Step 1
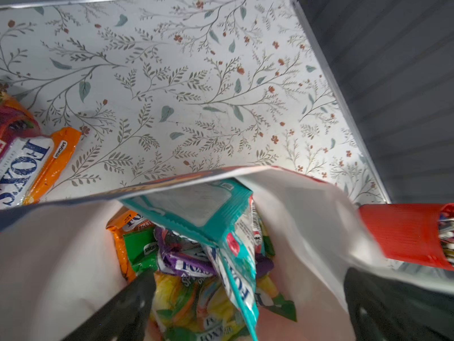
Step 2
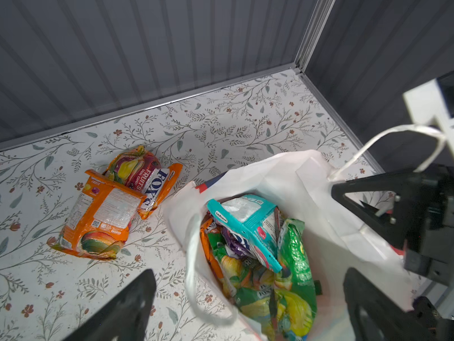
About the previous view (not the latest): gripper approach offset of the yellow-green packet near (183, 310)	49 mm
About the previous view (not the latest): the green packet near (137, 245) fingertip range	143 mm
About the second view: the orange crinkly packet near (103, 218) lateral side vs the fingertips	Left
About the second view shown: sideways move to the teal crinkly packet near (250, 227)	Right by 5 mm
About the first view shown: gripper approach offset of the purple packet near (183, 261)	68 mm
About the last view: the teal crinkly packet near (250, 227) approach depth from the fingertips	136 mm
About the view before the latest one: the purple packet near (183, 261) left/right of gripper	Left
